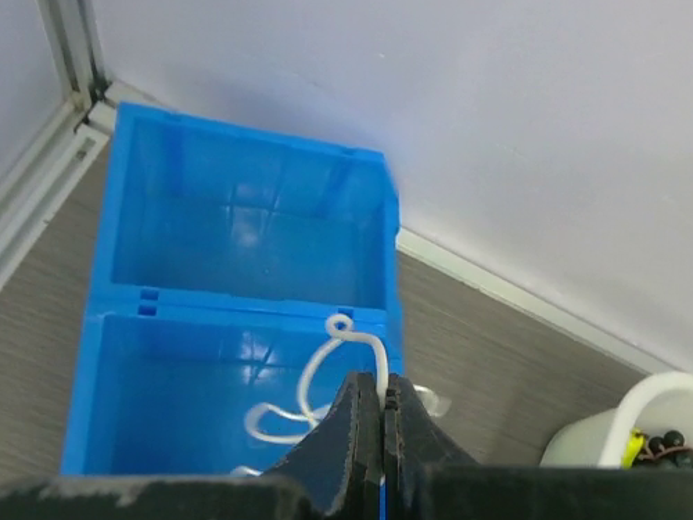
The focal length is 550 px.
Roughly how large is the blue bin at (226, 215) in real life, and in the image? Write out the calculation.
Actual size ≈ 24.4 cm
Edges: (104, 201), (398, 227)
Size in pixels = √((398 − 104)² + (227 − 201)²) = 295 px
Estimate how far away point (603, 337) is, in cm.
63.1
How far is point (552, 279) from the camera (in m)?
0.59
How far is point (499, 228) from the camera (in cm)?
54.6
